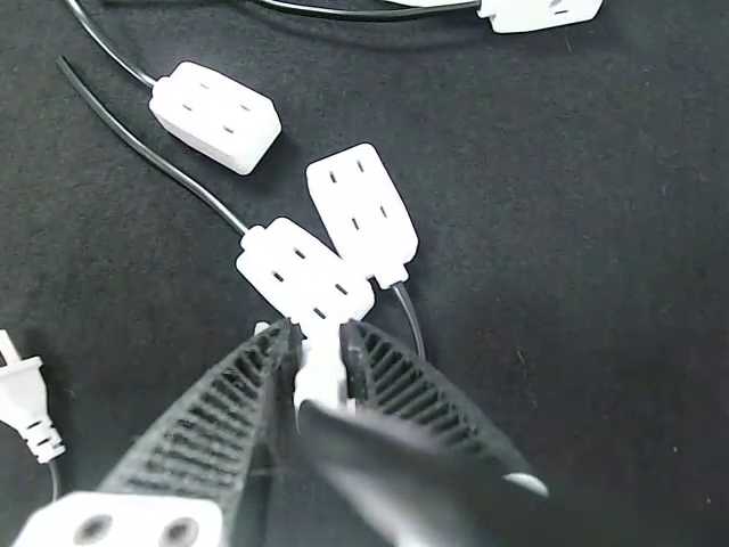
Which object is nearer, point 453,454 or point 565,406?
point 453,454

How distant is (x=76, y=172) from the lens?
0.739 feet

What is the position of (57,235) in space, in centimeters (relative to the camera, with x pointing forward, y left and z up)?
(21.8, 12.5, 1.3)

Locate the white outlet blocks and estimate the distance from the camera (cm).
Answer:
(215,116), 20.7 cm

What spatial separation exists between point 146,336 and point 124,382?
19mm

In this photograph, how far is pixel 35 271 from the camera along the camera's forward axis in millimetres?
214

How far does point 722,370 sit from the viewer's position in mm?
193

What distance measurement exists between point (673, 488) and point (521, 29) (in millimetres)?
196

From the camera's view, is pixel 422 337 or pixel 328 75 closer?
pixel 422 337

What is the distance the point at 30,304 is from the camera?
21.0 cm

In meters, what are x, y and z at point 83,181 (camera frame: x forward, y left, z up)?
(0.224, 0.118, 0.036)

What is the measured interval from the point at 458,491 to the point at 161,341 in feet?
0.524

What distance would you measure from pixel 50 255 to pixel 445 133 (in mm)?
174

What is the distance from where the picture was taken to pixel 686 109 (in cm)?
22.3

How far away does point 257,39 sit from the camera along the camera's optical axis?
0.241 metres

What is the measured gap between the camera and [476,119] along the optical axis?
22.5 centimetres

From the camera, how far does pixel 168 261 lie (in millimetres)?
213

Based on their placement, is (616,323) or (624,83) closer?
(616,323)
